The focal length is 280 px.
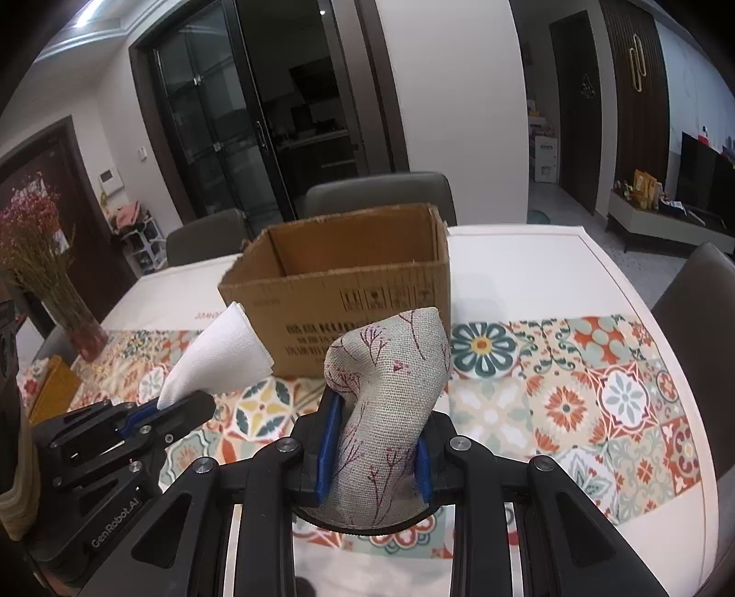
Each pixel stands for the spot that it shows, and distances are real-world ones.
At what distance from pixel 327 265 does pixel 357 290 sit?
0.560 feet

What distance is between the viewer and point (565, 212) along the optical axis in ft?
6.81

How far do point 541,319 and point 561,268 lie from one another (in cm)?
15.2

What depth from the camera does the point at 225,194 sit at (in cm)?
155.9

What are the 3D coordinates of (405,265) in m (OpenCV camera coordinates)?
(0.027, -0.040, 0.221)

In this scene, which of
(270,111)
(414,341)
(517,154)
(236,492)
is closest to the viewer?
(236,492)

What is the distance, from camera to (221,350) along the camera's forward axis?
0.13 metres

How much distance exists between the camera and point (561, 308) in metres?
0.35

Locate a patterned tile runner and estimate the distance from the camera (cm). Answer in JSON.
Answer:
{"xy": [573, 381], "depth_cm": 26.7}

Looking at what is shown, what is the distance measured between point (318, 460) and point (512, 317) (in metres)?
0.36

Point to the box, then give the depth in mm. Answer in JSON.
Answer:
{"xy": [348, 294], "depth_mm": 246}

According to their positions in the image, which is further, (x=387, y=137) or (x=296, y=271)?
(x=387, y=137)

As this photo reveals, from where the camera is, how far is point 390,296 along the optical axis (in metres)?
0.24

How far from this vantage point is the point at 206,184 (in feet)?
4.97

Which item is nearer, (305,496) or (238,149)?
(305,496)

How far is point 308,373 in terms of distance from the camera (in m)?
0.34

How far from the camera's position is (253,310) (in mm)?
274

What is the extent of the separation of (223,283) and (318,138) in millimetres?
3256

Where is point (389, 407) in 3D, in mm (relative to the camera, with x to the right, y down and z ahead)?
(5, 27, 82)

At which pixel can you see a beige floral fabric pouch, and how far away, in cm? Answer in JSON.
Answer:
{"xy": [391, 391], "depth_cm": 8.5}
